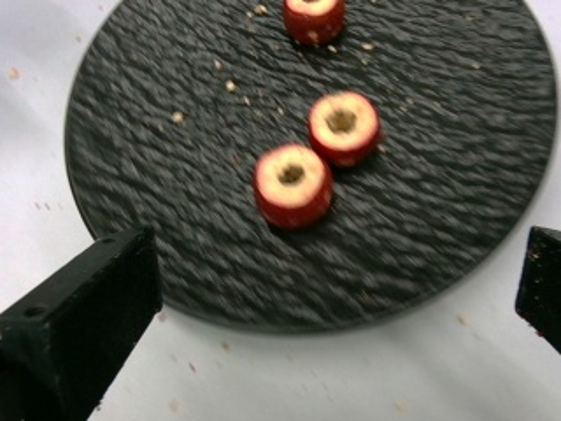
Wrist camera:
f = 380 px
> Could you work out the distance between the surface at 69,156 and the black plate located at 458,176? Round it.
around 16 centimetres
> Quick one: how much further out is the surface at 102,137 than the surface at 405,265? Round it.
around 4 centimetres
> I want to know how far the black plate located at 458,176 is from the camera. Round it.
around 14 centimetres
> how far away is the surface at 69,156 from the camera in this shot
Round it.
around 17 centimetres
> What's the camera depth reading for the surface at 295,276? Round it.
around 14 centimetres
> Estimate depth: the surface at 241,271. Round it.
around 14 centimetres
